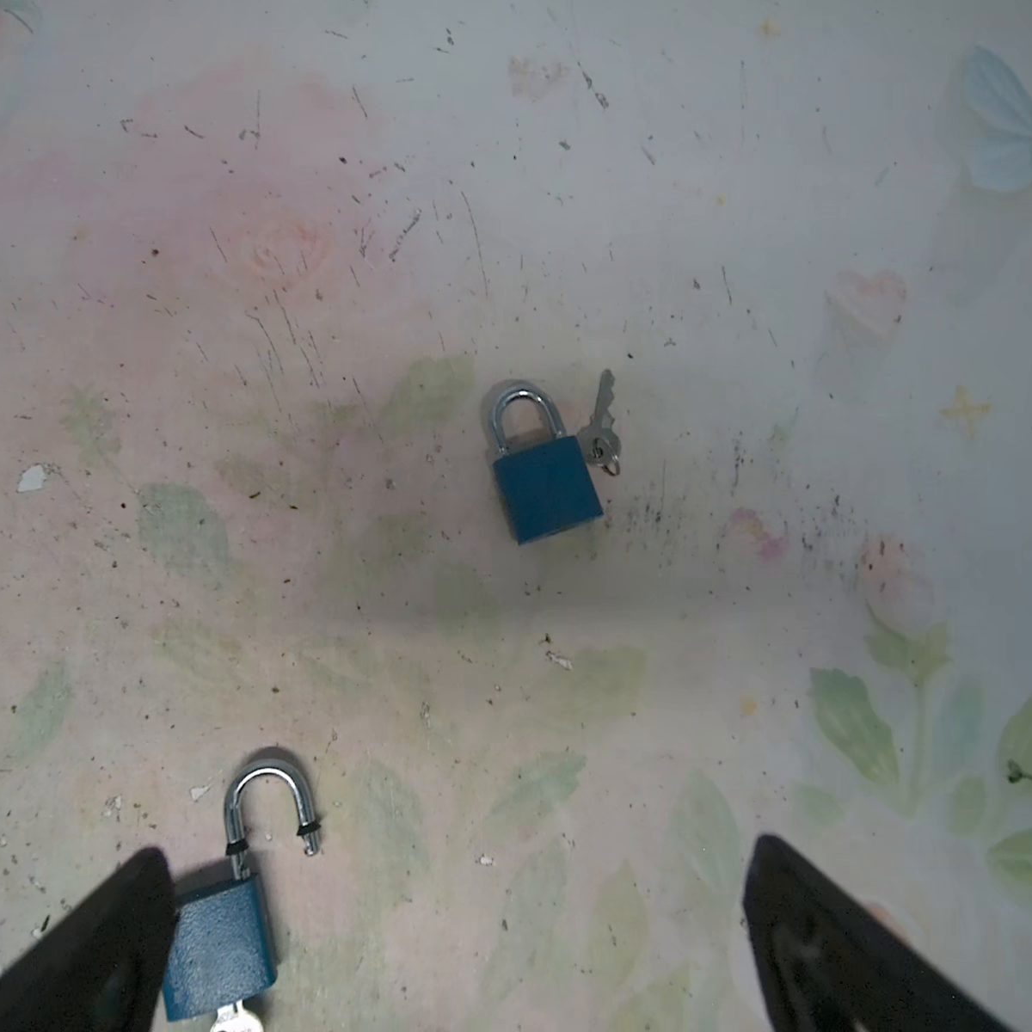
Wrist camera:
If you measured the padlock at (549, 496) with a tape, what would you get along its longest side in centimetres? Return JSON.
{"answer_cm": 6.6}
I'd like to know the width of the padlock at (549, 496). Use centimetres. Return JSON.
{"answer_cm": 3.8}
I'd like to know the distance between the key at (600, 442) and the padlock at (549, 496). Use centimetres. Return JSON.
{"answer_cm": 3.8}
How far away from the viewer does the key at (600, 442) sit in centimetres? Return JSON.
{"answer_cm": 25.7}
